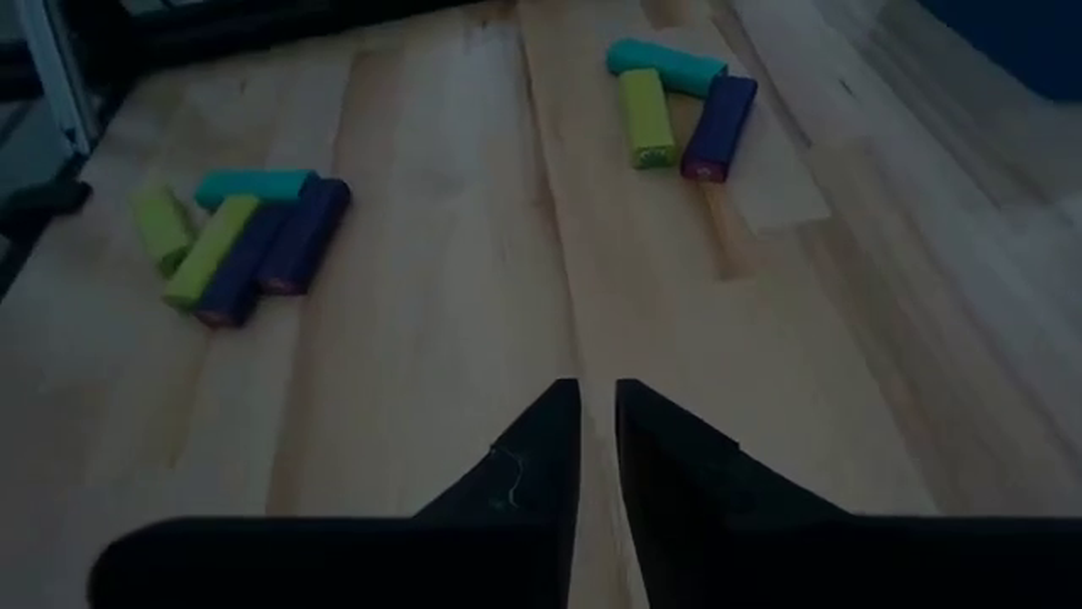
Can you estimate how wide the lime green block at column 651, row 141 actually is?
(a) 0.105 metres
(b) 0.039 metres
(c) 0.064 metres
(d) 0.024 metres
d
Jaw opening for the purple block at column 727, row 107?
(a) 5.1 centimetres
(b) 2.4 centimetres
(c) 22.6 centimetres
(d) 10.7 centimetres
b
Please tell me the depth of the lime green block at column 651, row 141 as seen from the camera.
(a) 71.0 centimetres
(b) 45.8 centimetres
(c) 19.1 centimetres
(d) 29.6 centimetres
d
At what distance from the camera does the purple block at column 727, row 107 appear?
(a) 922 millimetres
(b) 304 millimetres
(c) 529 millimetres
b
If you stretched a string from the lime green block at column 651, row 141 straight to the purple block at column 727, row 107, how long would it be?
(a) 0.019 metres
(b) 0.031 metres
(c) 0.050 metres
c
